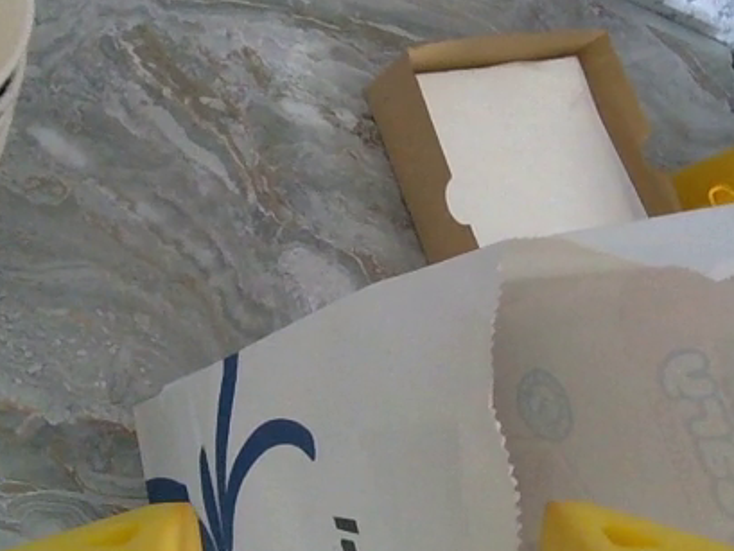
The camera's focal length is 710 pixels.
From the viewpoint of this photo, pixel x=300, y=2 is 48 cm away.
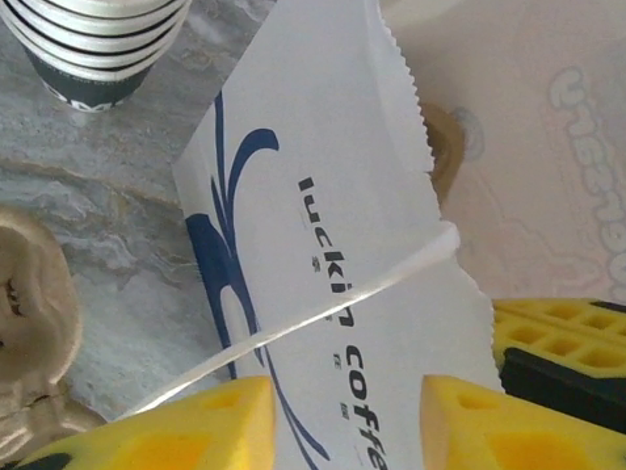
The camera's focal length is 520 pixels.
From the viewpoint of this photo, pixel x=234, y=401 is 8 cm away.
